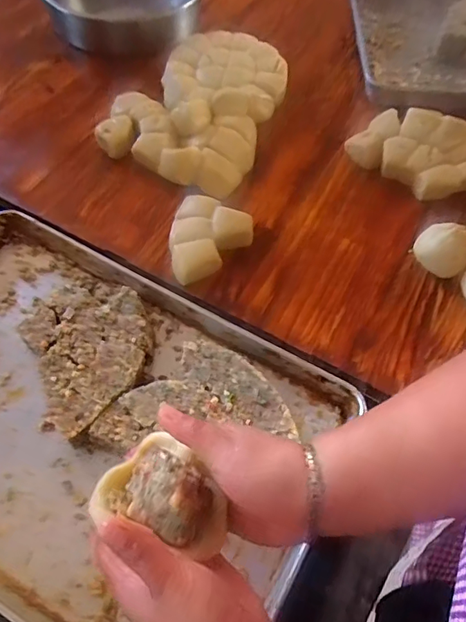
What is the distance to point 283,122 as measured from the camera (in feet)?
2.852

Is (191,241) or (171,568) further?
(191,241)

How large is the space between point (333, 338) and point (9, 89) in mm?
733

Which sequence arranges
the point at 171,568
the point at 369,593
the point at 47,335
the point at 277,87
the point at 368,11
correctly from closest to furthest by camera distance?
the point at 171,568 → the point at 369,593 → the point at 47,335 → the point at 277,87 → the point at 368,11

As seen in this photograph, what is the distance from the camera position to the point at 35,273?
724 millimetres

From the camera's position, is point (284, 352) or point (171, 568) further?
point (284, 352)

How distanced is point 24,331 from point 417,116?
712mm

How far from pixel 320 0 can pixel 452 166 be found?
56.2 cm

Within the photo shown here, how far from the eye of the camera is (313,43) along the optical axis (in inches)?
39.69

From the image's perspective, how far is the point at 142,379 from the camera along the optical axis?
641mm

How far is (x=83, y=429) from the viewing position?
56.3 cm

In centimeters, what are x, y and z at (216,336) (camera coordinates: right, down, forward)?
(-2.3, 3.5, 67.8)

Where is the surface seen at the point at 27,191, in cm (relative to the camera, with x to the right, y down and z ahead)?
(-32.7, -19.1, 77.5)

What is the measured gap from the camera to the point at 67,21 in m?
0.921

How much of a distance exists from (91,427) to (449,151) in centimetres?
67.8

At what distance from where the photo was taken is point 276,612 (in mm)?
485

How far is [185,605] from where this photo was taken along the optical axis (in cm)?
27.1

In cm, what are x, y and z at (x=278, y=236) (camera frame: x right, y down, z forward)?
(7.0, -11.3, 74.6)

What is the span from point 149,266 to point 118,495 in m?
0.412

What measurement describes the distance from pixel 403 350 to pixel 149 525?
445 millimetres

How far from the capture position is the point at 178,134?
0.806 metres

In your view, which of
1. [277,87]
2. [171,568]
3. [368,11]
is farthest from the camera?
[368,11]

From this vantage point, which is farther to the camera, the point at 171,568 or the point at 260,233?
the point at 260,233
